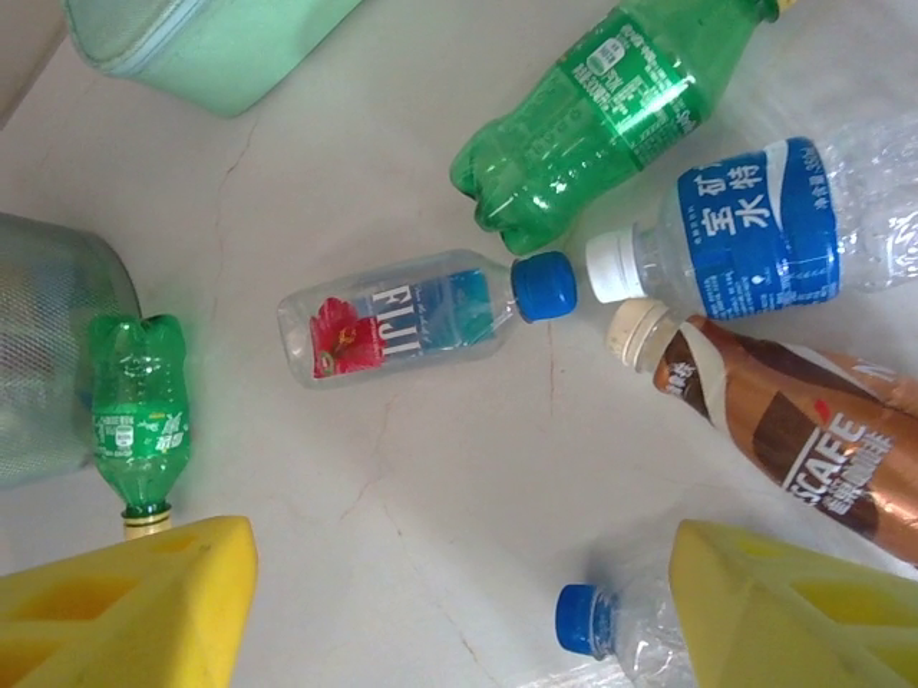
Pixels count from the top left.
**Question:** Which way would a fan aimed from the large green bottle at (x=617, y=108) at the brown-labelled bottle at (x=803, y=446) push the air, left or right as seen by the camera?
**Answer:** right

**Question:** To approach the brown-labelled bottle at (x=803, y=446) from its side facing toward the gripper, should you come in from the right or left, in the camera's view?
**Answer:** left

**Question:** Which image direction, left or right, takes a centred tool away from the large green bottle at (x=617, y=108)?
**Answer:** left

